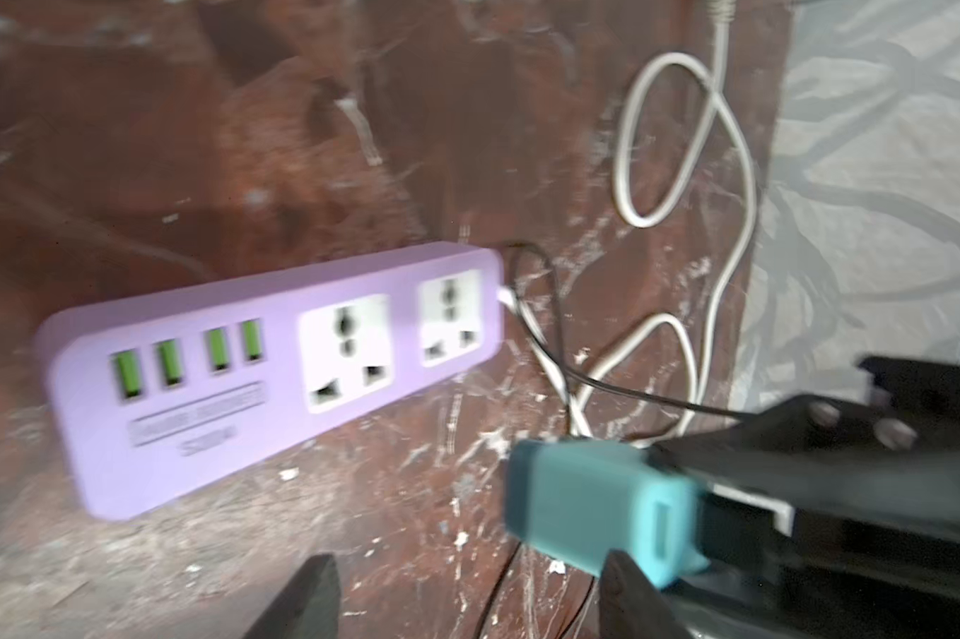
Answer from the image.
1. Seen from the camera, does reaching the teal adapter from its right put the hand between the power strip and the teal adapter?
no
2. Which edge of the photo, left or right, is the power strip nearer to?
left
